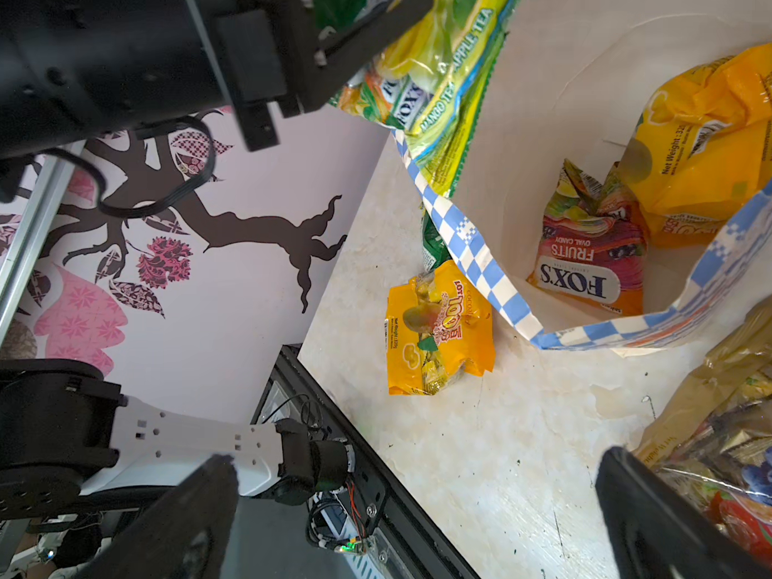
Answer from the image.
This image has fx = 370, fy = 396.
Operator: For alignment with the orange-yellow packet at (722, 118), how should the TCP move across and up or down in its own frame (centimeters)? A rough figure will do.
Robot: 23cm to the right, then 5cm up
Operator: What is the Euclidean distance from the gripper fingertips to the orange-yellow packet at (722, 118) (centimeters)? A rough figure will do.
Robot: about 33cm
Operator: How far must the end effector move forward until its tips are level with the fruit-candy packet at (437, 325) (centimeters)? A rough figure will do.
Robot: about 31cm
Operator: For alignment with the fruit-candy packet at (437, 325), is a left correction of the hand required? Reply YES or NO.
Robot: NO
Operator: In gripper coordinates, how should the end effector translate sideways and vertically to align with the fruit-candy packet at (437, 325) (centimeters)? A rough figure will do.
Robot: 2cm to the right, then 18cm down
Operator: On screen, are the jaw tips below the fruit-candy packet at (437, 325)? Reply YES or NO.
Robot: YES
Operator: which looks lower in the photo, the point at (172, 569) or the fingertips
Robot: the point at (172, 569)
